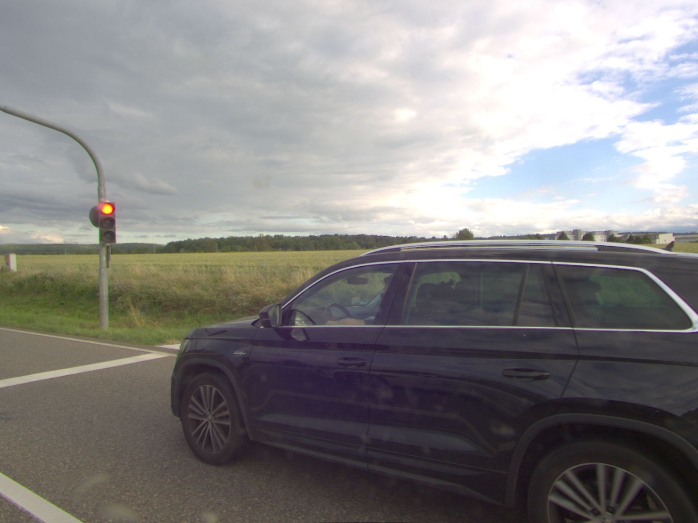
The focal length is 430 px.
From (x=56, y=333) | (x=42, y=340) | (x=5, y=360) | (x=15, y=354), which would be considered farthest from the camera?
(x=56, y=333)

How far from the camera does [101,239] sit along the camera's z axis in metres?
12.2

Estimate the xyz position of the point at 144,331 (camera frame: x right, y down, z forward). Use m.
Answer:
(-4.99, 1.66, 10.66)

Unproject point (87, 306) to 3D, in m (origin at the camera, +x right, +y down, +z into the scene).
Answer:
(-10.84, 1.82, 18.24)

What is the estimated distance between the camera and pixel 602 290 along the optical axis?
211 centimetres

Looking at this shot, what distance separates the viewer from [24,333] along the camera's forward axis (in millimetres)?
11147

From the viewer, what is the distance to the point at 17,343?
948 cm

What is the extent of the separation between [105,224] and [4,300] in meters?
15.8

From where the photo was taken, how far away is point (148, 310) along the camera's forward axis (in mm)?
15877

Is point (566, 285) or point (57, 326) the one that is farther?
point (57, 326)

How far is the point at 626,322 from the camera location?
195 centimetres

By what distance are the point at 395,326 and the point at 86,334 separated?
9.68 m

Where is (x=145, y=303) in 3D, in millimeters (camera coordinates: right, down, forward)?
(-7494, 1502, 16121)

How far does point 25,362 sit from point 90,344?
180 cm

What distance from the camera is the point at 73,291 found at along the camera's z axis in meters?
20.3

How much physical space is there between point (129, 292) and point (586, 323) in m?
18.4

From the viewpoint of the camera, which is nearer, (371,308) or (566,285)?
(566,285)

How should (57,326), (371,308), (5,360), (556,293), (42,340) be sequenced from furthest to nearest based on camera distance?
(57,326)
(42,340)
(5,360)
(371,308)
(556,293)

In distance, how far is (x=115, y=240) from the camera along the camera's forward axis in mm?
12355

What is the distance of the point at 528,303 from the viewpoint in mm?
2293

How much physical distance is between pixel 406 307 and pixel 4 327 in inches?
557

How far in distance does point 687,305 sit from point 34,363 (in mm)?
8852

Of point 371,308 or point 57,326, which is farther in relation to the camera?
point 57,326
